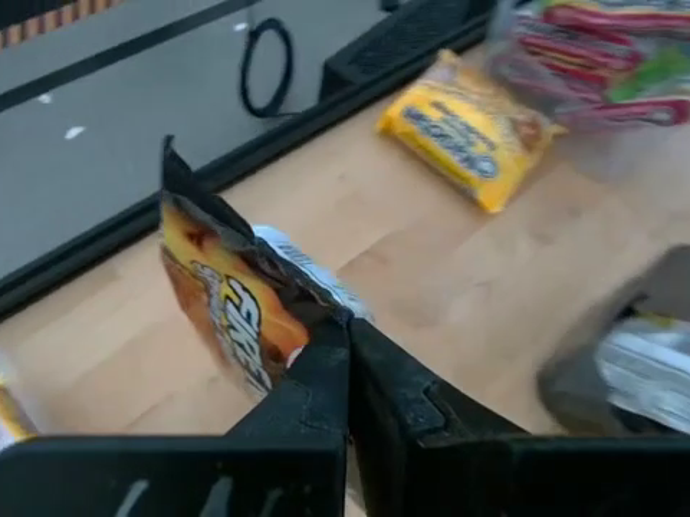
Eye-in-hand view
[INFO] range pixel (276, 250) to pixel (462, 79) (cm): 38.9
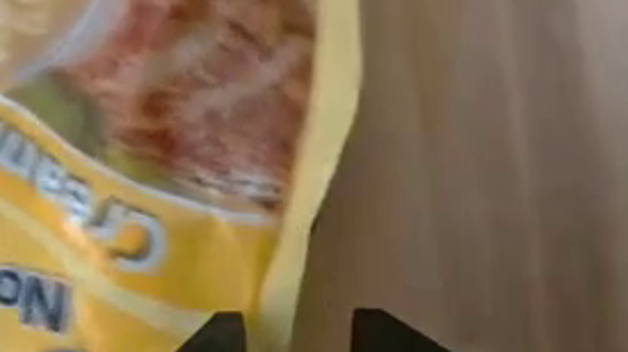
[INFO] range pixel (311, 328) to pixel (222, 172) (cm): 3.5
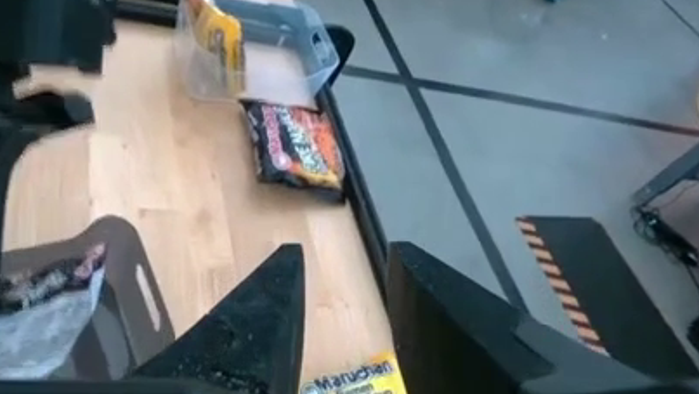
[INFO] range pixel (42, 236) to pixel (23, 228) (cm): 1.9
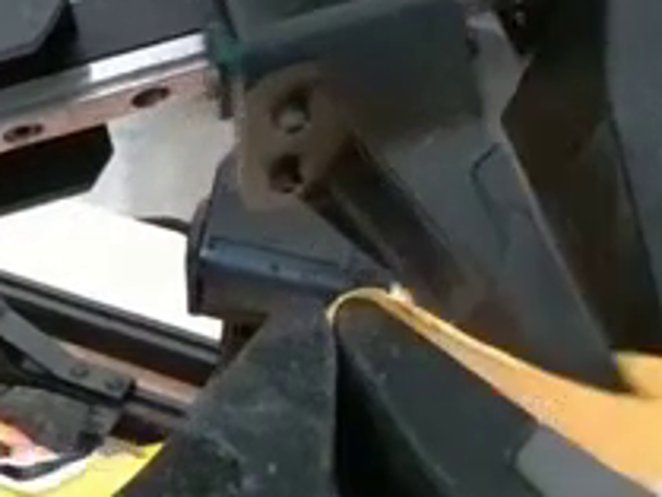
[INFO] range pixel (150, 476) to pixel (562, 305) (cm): 8.3
